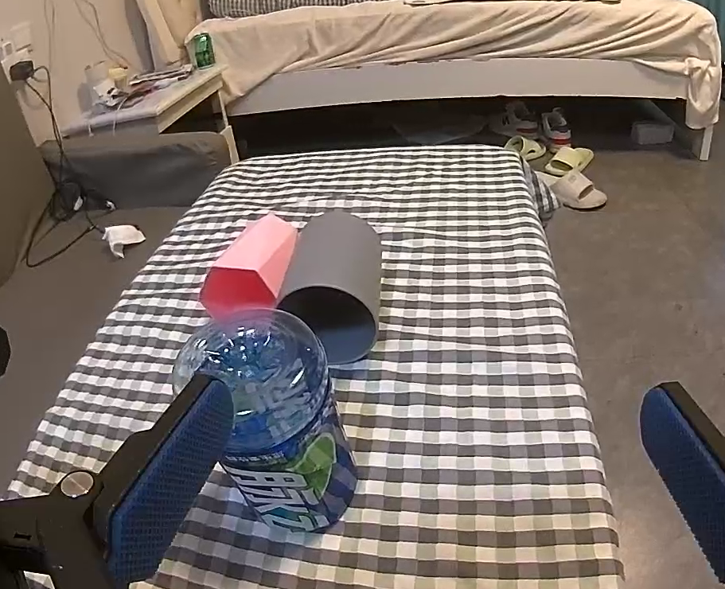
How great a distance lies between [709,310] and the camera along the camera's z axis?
37.58 inches

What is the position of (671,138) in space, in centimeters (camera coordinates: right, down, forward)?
(124.9, -62.2, 163.6)

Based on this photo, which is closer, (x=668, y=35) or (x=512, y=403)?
(x=512, y=403)

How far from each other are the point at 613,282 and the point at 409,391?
3.218 feet

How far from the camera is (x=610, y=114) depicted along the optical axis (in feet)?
5.932

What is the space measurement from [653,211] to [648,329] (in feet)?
1.789

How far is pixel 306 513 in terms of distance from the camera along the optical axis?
0.231 meters

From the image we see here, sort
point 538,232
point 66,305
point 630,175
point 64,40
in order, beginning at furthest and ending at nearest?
point 630,175 → point 64,40 → point 66,305 → point 538,232

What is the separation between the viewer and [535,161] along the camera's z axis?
161.6 cm

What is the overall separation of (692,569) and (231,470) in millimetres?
753

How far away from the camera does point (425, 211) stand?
19.30 inches

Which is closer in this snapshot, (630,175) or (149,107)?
(149,107)

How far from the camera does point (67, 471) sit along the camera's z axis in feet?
0.947

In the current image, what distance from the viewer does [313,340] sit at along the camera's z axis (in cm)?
22.0

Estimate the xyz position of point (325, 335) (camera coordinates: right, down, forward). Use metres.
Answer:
(-0.027, 0.029, 0.351)

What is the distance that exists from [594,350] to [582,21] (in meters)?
1.123

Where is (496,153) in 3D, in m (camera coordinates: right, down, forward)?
(0.166, -0.176, 0.580)

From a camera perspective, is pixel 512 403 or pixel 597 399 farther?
pixel 597 399

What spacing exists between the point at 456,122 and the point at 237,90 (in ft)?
2.962

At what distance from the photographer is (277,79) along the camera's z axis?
1620mm

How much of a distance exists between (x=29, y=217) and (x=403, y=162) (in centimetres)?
96.8

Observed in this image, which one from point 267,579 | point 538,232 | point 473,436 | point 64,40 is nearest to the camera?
point 267,579

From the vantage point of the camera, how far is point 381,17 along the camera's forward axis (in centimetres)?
146.2
